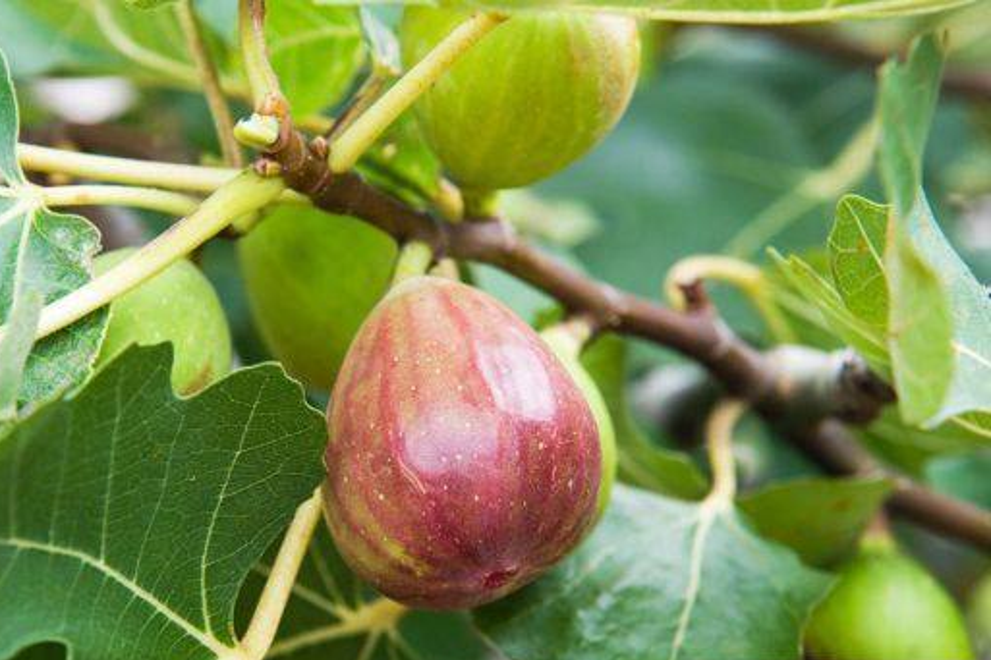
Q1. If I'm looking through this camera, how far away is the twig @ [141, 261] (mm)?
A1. It's 305 mm away.

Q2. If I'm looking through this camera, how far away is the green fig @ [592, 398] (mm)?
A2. It's 325 mm away.

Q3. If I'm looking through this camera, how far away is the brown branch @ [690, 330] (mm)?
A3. It's 400 mm away.

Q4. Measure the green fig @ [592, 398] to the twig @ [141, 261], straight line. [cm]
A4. About 7.4 cm, straight-line.

